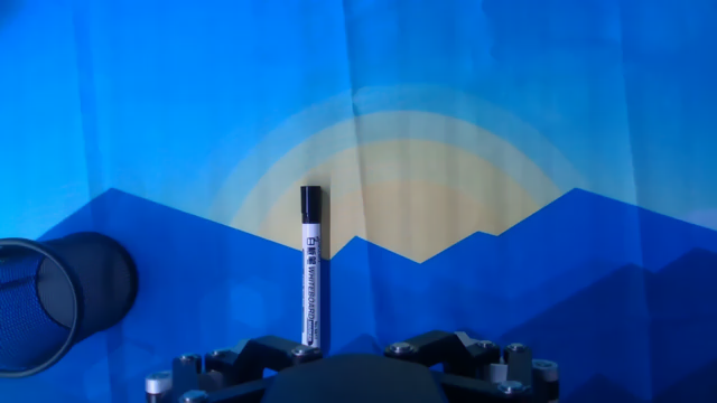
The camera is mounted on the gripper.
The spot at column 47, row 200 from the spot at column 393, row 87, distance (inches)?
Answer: Just about 11.8 in.
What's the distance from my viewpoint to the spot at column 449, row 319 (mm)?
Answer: 425 mm, roughly.
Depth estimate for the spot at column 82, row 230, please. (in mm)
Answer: Maybe 419 mm.
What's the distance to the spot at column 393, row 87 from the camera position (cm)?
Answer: Estimated at 42.6 cm.
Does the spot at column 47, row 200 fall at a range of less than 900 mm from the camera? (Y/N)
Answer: Y
